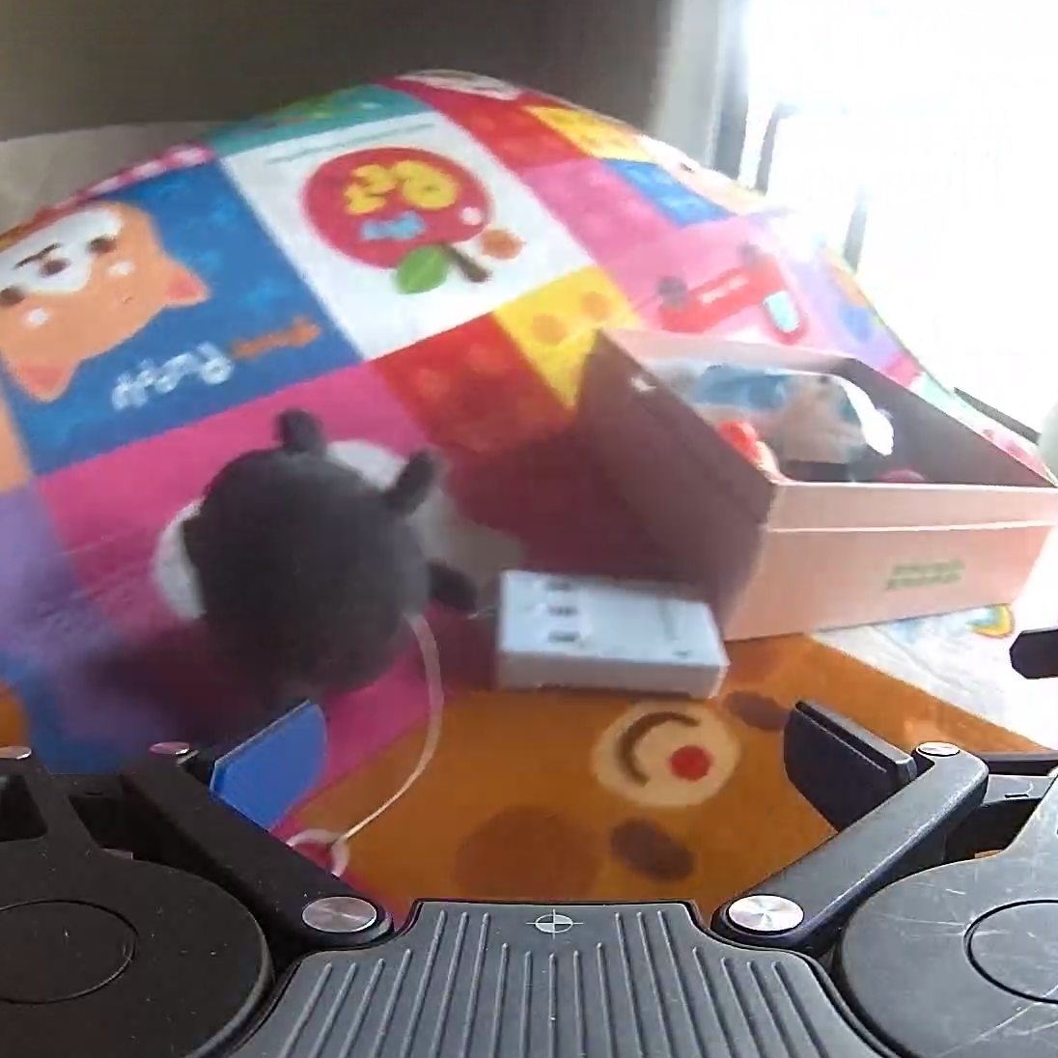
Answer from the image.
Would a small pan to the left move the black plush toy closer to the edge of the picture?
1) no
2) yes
1
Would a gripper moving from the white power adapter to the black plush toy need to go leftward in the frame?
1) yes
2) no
1
